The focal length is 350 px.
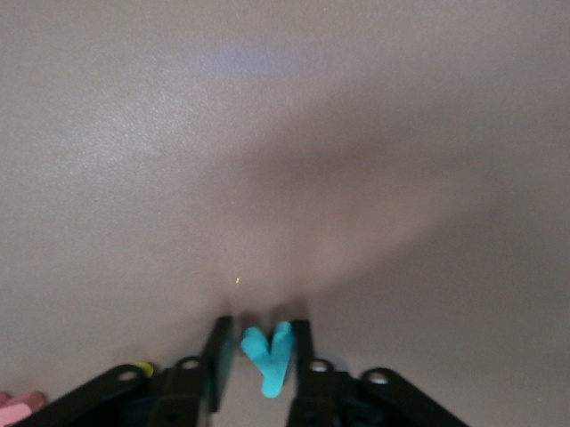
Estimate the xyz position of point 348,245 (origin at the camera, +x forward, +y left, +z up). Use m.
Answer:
(0.149, -0.026, -0.013)

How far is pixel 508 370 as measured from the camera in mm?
160

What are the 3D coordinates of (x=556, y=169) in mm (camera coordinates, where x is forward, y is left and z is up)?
(139, -110, 19)

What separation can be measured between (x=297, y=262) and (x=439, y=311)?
0.07 meters

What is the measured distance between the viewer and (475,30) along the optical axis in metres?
0.13

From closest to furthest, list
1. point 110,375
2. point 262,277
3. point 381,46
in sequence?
1. point 110,375
2. point 381,46
3. point 262,277

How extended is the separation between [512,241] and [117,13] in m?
0.19

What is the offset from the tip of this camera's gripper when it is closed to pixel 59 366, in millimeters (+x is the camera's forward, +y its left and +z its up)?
(1, 100, -14)

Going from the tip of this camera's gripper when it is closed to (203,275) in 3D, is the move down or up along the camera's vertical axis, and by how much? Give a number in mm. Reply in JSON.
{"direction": "up", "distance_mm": 33}

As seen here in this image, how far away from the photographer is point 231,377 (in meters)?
0.16

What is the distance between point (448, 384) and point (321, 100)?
143 millimetres

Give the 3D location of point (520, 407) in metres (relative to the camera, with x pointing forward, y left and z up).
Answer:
(0.164, -0.112, -0.093)

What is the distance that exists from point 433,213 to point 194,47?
118 mm

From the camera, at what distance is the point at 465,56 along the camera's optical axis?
13.1 centimetres

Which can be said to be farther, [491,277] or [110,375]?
[491,277]

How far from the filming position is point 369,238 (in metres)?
0.15

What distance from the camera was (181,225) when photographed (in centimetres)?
14.9

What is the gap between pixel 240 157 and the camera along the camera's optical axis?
142mm

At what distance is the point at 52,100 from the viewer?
0.456 ft

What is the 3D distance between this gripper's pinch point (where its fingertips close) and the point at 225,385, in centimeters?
3.0

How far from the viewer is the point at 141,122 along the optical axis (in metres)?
0.14

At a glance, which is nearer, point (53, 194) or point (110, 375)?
point (110, 375)

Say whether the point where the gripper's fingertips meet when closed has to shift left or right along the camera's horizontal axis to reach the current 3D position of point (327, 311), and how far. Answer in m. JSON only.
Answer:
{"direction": "right", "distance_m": 0.029}

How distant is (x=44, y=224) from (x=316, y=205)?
119 mm

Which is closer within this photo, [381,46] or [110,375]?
[110,375]

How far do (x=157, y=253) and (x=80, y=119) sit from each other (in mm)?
63

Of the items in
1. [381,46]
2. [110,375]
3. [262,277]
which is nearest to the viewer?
[110,375]
